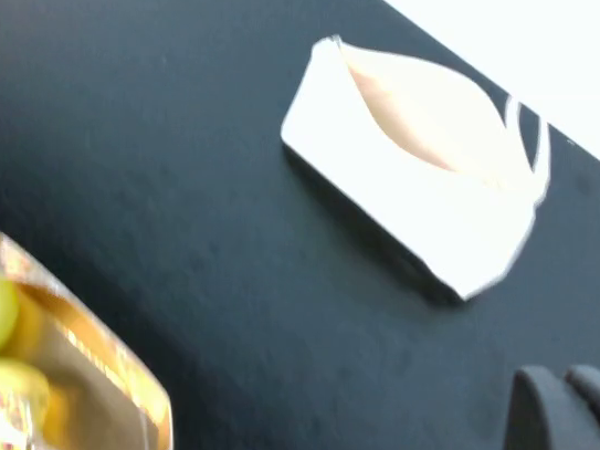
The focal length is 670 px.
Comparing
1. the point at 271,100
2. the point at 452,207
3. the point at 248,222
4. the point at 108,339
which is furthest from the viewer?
the point at 271,100

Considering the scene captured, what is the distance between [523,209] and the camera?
1.508 ft

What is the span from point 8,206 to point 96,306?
0.106 meters

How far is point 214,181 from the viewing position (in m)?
0.532

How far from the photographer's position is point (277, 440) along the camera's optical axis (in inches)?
17.05

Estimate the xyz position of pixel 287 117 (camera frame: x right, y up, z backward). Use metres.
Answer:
(-0.010, 0.092, -0.574)

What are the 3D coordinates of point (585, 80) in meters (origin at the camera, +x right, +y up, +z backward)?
(0.260, 0.132, -0.622)

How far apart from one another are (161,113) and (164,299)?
0.171 metres

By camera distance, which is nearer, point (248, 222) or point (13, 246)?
point (13, 246)

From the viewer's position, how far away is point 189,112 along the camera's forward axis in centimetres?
56.6

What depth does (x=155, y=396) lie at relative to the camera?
0.411 metres

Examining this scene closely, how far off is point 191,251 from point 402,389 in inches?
7.15

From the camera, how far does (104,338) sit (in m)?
0.419

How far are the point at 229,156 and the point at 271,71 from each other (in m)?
0.104

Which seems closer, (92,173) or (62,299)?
(62,299)

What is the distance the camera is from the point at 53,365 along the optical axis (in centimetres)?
43.4

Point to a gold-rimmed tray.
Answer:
[108,378]

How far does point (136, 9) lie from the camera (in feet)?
2.024
